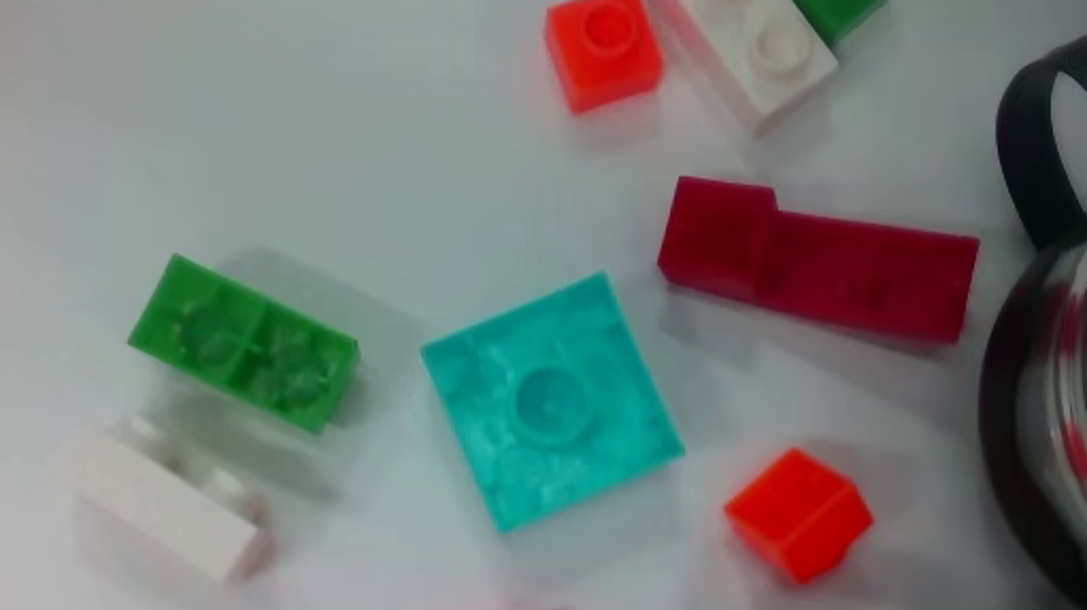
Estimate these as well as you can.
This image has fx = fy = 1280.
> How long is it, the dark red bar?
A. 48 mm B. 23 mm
A.
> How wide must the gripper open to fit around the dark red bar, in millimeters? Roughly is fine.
17 mm
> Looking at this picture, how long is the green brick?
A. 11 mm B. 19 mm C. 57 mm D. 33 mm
D.
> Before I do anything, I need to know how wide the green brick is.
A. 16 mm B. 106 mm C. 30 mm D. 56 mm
A.
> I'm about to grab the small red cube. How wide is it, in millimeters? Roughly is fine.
17 mm
